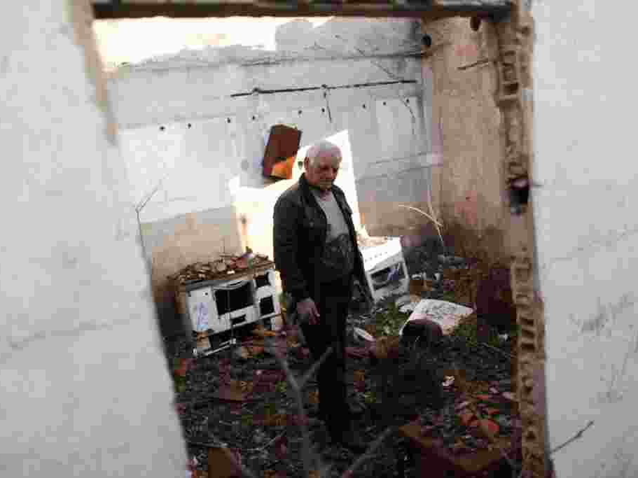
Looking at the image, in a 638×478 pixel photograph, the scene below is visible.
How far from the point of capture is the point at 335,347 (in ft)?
10.8

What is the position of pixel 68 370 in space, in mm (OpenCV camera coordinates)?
(-672, 354, 1343)

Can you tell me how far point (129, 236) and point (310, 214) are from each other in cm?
179

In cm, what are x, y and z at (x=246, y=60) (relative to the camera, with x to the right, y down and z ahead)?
(-91, -225, 628)

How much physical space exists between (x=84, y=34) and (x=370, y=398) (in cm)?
359

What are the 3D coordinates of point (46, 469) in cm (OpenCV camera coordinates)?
(-73, 62, 134)

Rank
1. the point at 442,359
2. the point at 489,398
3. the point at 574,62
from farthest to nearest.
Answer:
the point at 442,359, the point at 489,398, the point at 574,62

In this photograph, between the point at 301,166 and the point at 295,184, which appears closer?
the point at 295,184

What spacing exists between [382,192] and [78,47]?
650 centimetres

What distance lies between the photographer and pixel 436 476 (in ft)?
8.56

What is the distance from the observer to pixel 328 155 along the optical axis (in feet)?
10.1

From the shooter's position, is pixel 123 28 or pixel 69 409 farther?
pixel 123 28

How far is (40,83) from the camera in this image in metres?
1.26

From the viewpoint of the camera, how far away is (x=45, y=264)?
1301 millimetres

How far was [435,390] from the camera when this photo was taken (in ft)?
12.6

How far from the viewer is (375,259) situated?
638cm

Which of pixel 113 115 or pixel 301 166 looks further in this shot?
pixel 301 166

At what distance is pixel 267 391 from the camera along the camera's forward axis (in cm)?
460

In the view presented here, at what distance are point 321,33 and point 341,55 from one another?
422 mm

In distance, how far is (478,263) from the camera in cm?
739

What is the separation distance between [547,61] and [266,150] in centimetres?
464

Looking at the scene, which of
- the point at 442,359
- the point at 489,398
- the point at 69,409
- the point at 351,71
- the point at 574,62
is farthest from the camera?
the point at 351,71

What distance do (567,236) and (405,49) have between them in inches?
239
